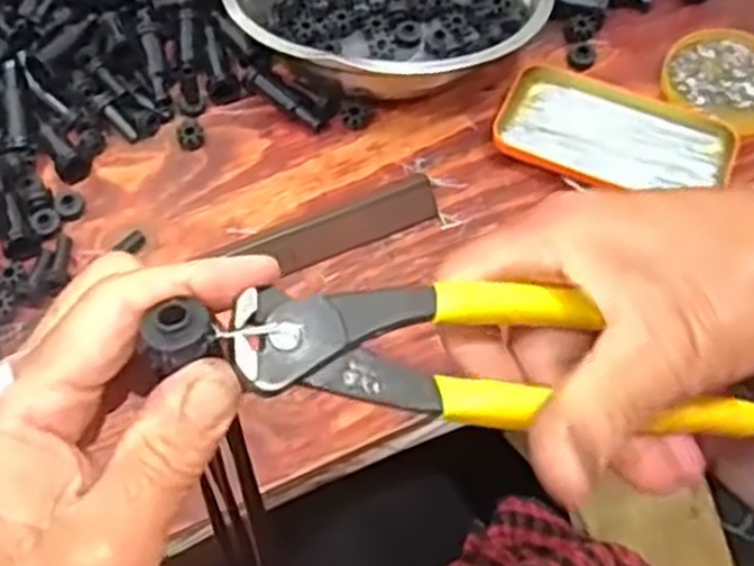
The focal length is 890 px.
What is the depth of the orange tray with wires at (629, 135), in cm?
57.9
